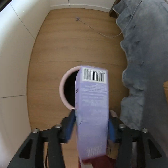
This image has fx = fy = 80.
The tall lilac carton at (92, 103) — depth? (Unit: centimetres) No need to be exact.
8 centimetres

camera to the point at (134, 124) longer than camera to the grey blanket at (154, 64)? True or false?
True

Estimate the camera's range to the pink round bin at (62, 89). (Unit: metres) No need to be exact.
0.28 metres

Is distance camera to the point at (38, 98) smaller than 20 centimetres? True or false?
False

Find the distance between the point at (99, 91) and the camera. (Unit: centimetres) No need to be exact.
8 centimetres

